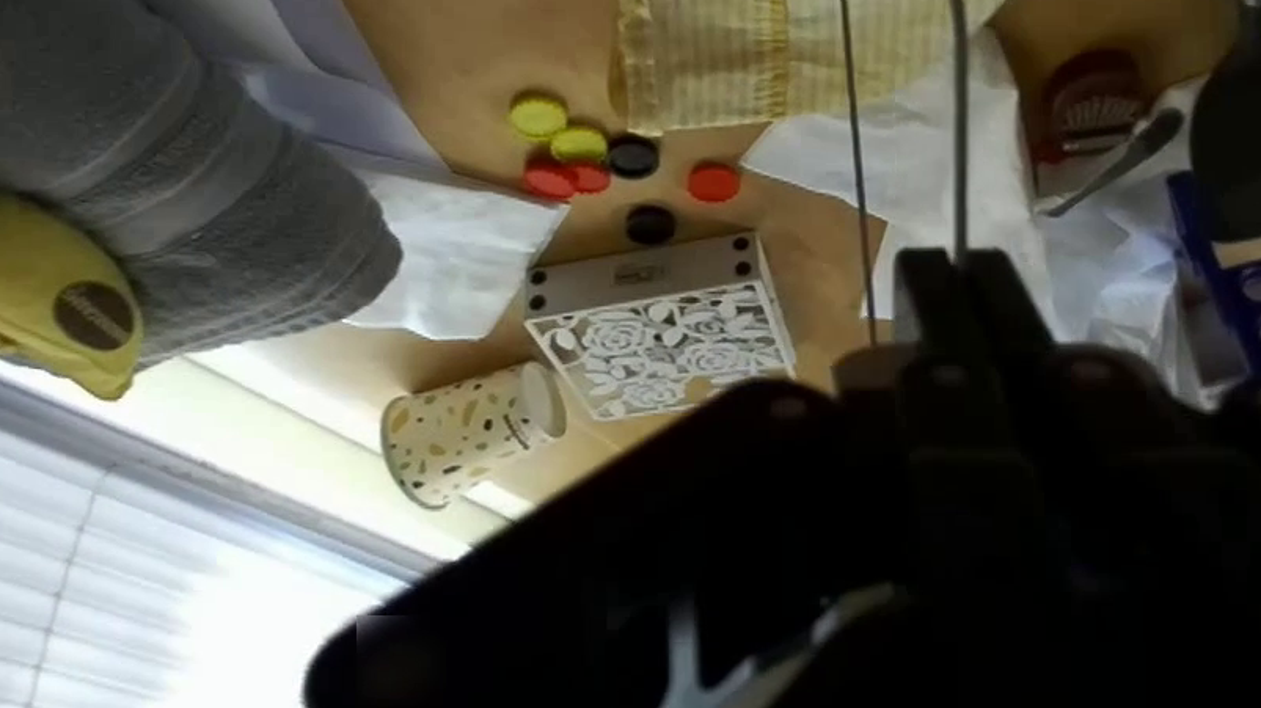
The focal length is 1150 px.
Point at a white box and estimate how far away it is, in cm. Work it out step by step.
Pixel: (666, 333)
Edge pixels: (539, 353), (779, 310)
Apparent span = √((779 − 539)² + (353 − 310)²) = 244 px
Real span ≈ 15.7 cm
Distance = focal length × real span ÷ apparent span = 1150 × 15.7 ÷ 244 = 74.0 cm
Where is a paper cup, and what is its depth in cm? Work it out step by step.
Pixel: (471, 429)
Edge pixels: (384, 463), (564, 413)
Apparent span = √((564 − 384)² + (463 − 413)²) = 187 px
Real span ≈ 12.6 cm
Distance = focal length × real span ÷ apparent span = 1150 × 12.6 ÷ 187 = 77.5 cm
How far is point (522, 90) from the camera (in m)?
0.62
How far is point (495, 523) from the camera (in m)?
0.99
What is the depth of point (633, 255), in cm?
72.5
